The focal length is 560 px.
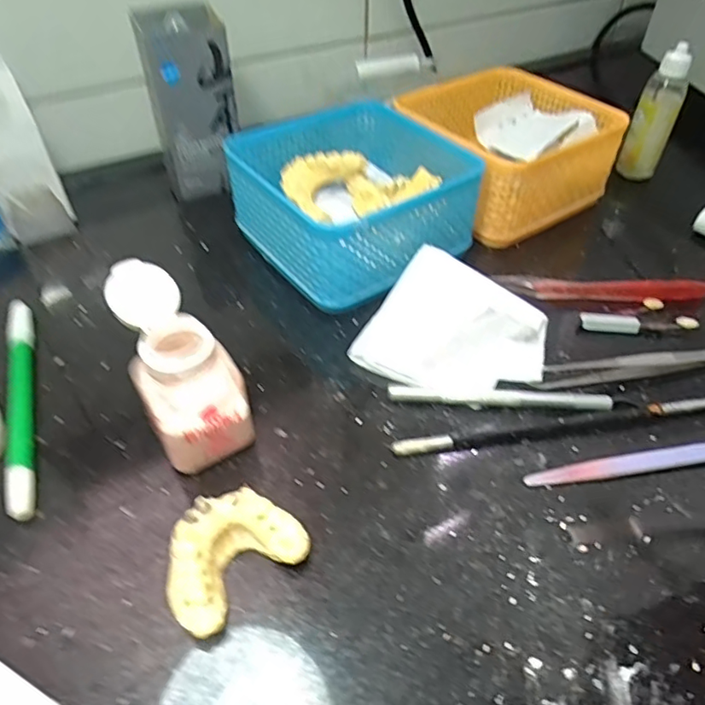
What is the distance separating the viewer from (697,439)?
0.282 m

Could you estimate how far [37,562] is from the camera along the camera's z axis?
0.779ft

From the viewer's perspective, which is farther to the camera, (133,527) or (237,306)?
(237,306)

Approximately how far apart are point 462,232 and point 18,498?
0.294 m

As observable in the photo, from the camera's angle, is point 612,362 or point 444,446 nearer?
point 444,446

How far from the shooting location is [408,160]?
0.415 meters

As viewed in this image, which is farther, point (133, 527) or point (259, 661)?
point (133, 527)

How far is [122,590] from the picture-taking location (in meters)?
0.229

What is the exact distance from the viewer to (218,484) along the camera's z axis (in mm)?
264

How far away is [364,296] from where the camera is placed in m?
0.346

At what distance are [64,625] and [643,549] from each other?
241mm

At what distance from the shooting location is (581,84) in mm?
760

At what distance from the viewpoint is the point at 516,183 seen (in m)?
0.355

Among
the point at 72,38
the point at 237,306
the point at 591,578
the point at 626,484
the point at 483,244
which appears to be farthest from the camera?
the point at 72,38

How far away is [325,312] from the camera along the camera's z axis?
0.347 metres

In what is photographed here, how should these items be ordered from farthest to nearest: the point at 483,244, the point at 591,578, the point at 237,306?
the point at 483,244 → the point at 237,306 → the point at 591,578

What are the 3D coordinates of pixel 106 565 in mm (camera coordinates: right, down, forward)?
(-103, 89, 236)

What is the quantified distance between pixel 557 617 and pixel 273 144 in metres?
0.334

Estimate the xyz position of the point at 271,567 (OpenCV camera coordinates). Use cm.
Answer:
(-3.4, 9.0, 23.6)

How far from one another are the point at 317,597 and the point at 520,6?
0.721m

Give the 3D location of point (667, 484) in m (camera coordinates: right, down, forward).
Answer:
(0.150, 0.062, 0.263)

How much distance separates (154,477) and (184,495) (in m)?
0.019

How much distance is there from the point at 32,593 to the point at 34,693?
42 mm
